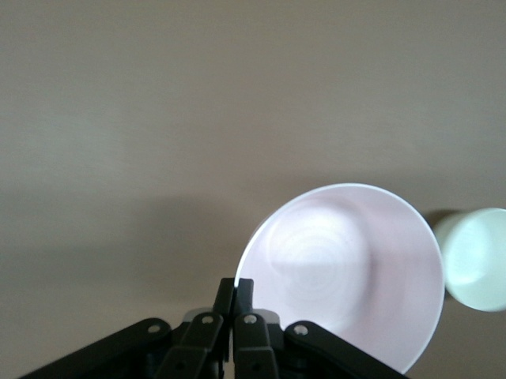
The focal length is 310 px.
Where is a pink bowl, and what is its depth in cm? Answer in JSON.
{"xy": [347, 276], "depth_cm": 20.9}
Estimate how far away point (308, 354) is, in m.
0.100
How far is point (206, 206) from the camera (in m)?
0.344
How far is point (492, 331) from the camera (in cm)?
39.0
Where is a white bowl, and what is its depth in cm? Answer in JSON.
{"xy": [474, 260], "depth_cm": 36.1}
